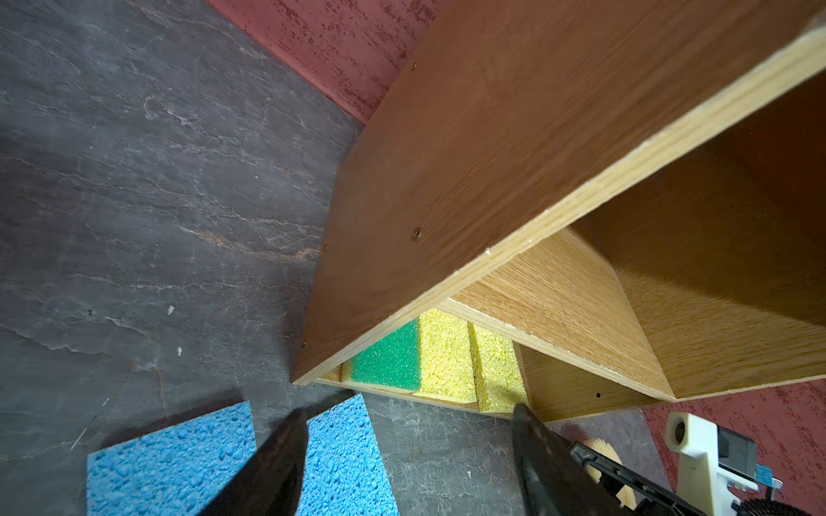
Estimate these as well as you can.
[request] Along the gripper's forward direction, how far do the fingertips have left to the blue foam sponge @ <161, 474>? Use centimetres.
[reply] 3.4 centimetres.
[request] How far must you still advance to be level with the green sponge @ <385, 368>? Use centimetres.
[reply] 12.3 centimetres.
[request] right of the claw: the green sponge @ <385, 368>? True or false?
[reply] False.
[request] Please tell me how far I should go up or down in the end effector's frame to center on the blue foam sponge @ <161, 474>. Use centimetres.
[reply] Down: 8.5 centimetres.
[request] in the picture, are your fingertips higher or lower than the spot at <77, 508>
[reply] Higher.
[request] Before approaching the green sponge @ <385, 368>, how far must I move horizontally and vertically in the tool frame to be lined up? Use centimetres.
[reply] Left: 1.8 centimetres, then down: 10.5 centimetres.
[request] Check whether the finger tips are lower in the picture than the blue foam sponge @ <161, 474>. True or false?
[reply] False.
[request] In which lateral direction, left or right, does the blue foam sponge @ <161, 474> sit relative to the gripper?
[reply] Left.
